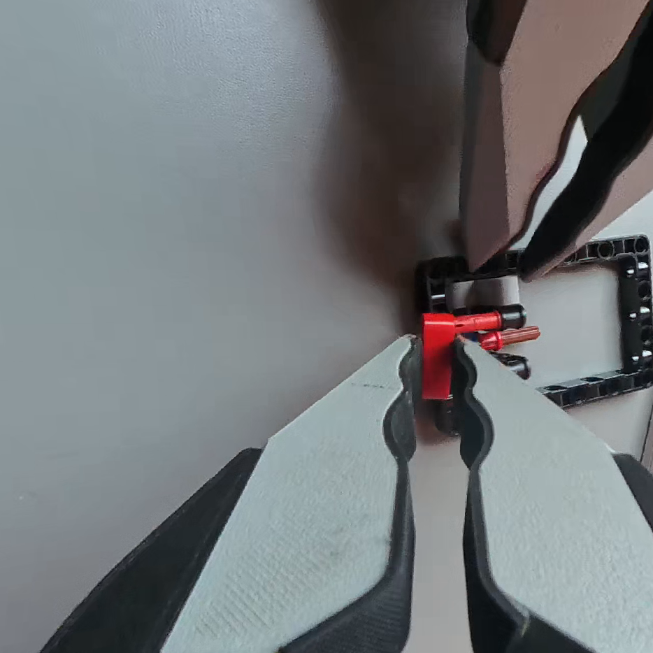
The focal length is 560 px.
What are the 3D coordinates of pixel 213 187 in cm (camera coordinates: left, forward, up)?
(2.8, 16.8, 3.6)

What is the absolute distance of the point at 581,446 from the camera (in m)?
0.09

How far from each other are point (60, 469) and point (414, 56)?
0.15 metres

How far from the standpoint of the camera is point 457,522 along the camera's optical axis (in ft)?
0.60

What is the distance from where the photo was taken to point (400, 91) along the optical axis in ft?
0.58

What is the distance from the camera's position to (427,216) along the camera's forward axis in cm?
17.9

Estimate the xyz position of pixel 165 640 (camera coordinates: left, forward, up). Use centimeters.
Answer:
(1.8, 6.7, -3.7)

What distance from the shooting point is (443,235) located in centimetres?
18.0

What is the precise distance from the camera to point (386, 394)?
0.358ft

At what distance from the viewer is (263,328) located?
0.17 metres

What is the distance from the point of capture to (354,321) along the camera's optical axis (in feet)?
0.58

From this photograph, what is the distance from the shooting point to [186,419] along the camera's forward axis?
168 millimetres

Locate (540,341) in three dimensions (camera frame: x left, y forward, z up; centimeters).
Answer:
(-7.6, 18.8, -0.5)
